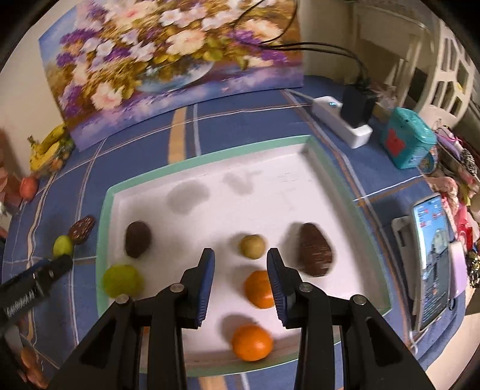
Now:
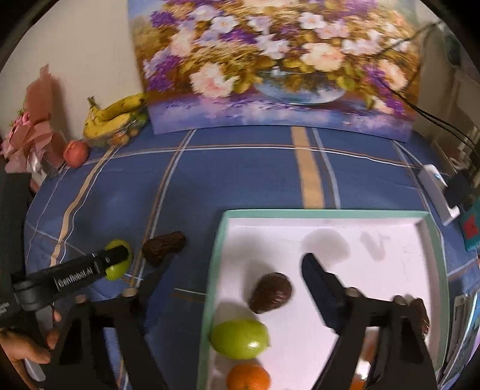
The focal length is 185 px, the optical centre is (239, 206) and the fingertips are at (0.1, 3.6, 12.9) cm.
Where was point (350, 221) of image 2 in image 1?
[209, 168]
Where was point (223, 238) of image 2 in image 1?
[108, 212]
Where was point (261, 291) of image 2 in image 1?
[129, 242]
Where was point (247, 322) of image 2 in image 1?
[121, 266]
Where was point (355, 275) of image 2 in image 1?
[215, 213]
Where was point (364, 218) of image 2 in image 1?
[221, 160]
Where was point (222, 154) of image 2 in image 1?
[120, 151]
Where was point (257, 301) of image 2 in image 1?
[129, 250]
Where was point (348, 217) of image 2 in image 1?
[201, 164]
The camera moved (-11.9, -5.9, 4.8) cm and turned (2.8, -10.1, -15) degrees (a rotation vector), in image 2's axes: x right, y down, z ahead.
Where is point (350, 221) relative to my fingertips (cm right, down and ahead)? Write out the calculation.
Same point in image 1: (209, 168)
Lens distortion: too large to triangulate
Depth by eye ≈ 18.8 cm
Right of the camera ≈ 13.1 cm
Down from the camera ≈ 1.9 cm
From the fingertips = (right, down, depth) - fingertips = (13.1, 1.9, 18.8) - (0.1, 3.6, 12.9) = (13.0, -1.7, 5.9) cm
Between the fingers? no
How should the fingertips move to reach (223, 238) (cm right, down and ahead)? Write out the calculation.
Same point in image 1: (108, 212)
Lens distortion: too large to triangulate
Depth by eye ≈ 18.5 cm
Right of the camera = (x - centre x) * depth / focal length = (223 - 239) * 18.5 / 185 = -1.6 cm
Down from the camera = (y - centre y) * depth / focal length = (238 - 206) * 18.5 / 185 = 3.2 cm
From the fingertips = (right, down, depth) - fingertips = (-1.6, 3.2, 18.5) - (0.1, 3.6, 12.9) = (-1.7, -0.4, 5.6) cm
Between the fingers? no
